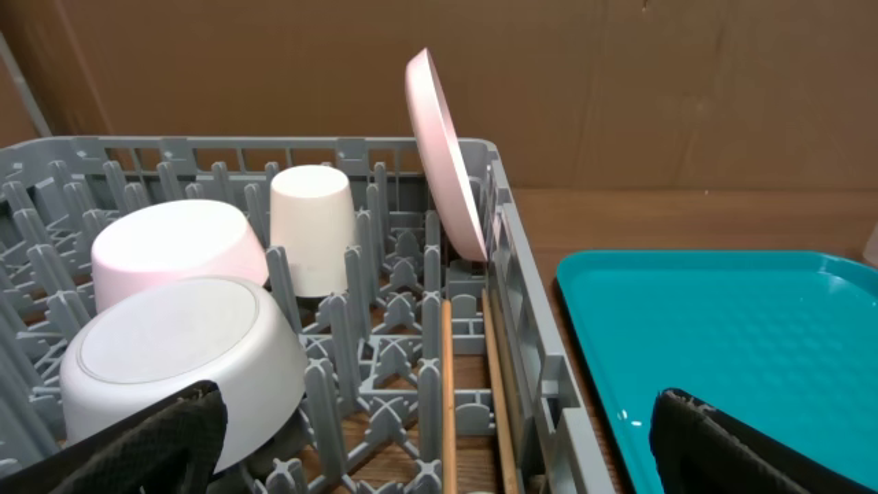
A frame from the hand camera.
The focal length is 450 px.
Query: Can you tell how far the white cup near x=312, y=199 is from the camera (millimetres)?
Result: About 312 millimetres.
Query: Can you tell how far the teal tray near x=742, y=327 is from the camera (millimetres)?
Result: About 363 millimetres.
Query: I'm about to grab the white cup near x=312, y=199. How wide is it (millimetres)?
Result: About 62 millimetres.
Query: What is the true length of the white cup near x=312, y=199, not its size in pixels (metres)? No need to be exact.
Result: About 0.10 metres.
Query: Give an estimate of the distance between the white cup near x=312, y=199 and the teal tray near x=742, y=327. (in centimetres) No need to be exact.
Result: About 36 centimetres.
